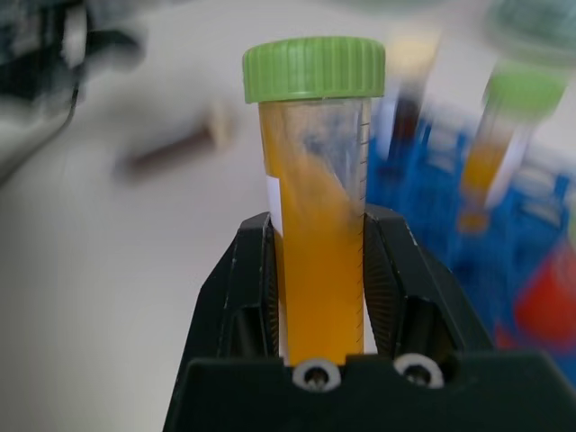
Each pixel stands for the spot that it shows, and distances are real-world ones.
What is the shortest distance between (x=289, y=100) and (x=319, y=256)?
3.8 cm

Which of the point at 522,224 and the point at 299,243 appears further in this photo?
the point at 522,224

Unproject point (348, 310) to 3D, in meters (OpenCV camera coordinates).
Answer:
(0.018, 0.027, 0.099)

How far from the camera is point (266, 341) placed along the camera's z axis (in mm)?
68

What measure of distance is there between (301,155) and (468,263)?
0.517 feet

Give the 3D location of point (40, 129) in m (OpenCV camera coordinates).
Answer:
(-0.283, -0.099, 0.406)

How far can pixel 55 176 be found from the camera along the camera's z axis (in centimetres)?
34.9

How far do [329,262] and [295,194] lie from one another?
0.065 feet

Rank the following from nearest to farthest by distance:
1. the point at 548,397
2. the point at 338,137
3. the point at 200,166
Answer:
the point at 548,397 < the point at 338,137 < the point at 200,166

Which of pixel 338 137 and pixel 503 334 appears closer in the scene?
pixel 338 137

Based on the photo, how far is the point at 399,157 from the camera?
254 millimetres

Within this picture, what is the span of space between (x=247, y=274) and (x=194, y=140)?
28.0 cm

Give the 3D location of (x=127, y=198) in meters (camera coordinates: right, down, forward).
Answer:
(-0.142, -0.015, 0.318)

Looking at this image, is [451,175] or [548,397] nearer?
[548,397]

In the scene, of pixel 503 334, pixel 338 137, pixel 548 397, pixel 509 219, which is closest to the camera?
pixel 548 397

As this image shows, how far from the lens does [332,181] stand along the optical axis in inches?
3.26

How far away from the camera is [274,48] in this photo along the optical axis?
2.90 inches

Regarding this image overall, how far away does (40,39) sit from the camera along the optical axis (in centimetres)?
23.9

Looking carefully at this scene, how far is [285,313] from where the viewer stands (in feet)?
0.328

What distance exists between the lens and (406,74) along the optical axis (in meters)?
0.212

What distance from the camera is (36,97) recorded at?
246 mm

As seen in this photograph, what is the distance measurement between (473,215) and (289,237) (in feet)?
0.556

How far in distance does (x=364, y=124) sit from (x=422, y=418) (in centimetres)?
6.0
